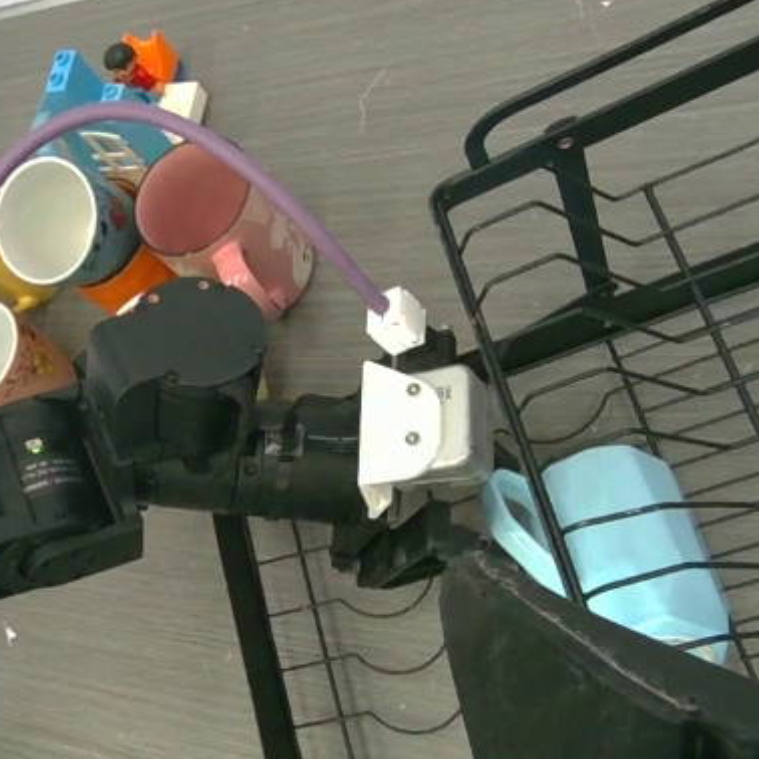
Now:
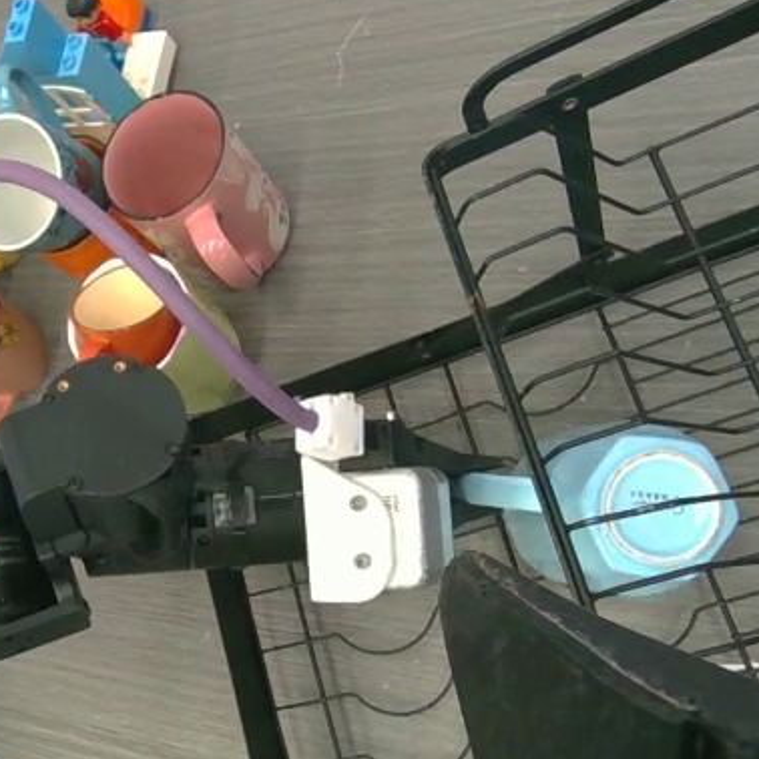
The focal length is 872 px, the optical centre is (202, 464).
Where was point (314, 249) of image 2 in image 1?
[335, 286]
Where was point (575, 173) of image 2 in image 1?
[575, 208]
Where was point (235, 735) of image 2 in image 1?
[255, 754]
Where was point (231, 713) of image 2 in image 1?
[251, 733]
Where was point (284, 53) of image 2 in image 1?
[309, 102]
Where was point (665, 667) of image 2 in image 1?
on the gripper
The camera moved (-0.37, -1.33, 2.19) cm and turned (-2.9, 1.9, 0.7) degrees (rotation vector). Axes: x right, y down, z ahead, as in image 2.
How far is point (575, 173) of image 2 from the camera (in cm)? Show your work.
In image 1: (575, 208)
Lens distortion: small
With the camera's turn undone = (575, 208) rotated by (2.9, -1.9, -0.7) degrees = (544, 159)
Parallax in x = 544 - 575 = -31 px
Pixels from centre = 544 - 202 = 342 px
Depth = (focal length · move right - pixels from centre · move ahead) / parallax = (872 · (-0.37) - 342 · 2.19) / (-31) = (-322.64 - 748.98) / (-31) = -1071.62 / (-31) = 34.6 cm
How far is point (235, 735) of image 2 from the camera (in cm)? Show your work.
In image 1: (255, 754)
Lens distortion: small
With the camera's turn undone = (255, 754) rotated by (2.9, -1.9, -0.7) degrees = (229, 705)
Parallax in y = 705 - 735 = -30 px
Pixels from centre = 705 - 464 = 241 px
Depth = (focal length · move down - pixels from centre · move ahead) / parallax = (872 · (-1.33) - 241 · 2.19) / (-30) = (-1159.76 - 527.79) / (-30) = -1687.55 / (-30) = 56.3 cm
